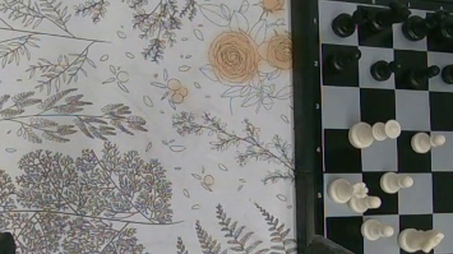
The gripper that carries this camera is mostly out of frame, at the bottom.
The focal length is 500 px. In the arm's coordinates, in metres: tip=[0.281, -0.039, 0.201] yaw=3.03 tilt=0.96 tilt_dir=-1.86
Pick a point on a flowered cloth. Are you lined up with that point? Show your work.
Flowered cloth: at (72, 127)
Spot straight below the gripper: (86, 229)
Offset right in the image ≈ -0.012 m
Offset up in the image ≈ 0.068 m
Image right, in the arm's axes = (cos(yaw), sin(yaw)) = (cos(3.03), sin(3.03)) = (-0.994, 0.111)
Image up, in the arm's axes = (-sin(yaw), cos(yaw)) = (-0.111, -0.994)
Move = offset right * image right + offset up * image up = -0.012 * (-0.994, 0.111) + 0.068 * (-0.111, -0.994) = (0.004, -0.069) m
New position = tip + move = (0.281, -0.039) + (0.004, -0.069) = (0.285, -0.108) m
Length of the move = sqrt(0.004^2 + (-0.069)^2) = 0.069 m
Lined up (within 0.02 m)? 0.069 >= 0.02, so no
